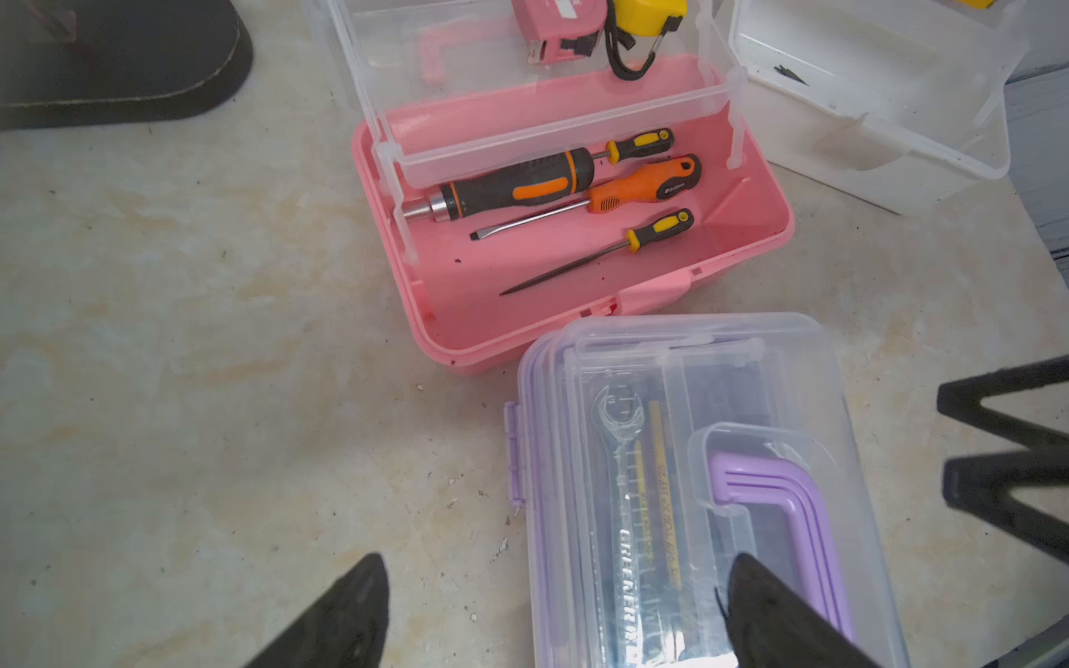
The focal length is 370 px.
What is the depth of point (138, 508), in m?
0.215
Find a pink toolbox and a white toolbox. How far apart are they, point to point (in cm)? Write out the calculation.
Pink toolbox: pixel (462, 313), depth: about 27.4 cm
White toolbox: pixel (868, 144), depth: about 30.5 cm
Gap across the image: about 35.0 cm
Depth gap = 30.5 - 27.4 = 3.1 cm
Distance = sqrt(gap across the image^2 + depth gap^2) = sqrt(35.0^2 + 3.1^2) = 35.1 cm
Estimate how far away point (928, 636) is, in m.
0.290
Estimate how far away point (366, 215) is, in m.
0.278
